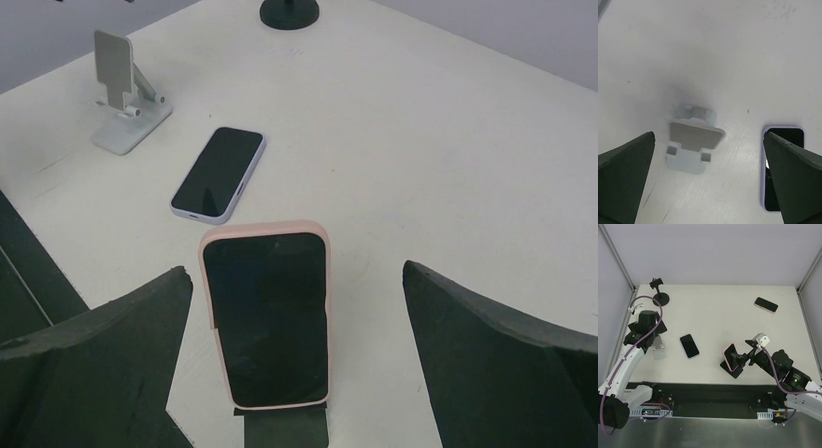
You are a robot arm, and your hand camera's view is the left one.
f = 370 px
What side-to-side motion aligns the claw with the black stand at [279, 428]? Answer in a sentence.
The lateral shift required before the jaws line up with the black stand at [279, 428] is 1.6 cm to the left.
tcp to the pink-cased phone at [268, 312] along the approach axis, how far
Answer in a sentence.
Measured along the approach axis, the fingertips are short of the pink-cased phone at [268, 312] by 2.1 cm.
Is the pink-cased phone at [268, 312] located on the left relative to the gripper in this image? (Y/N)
Y.
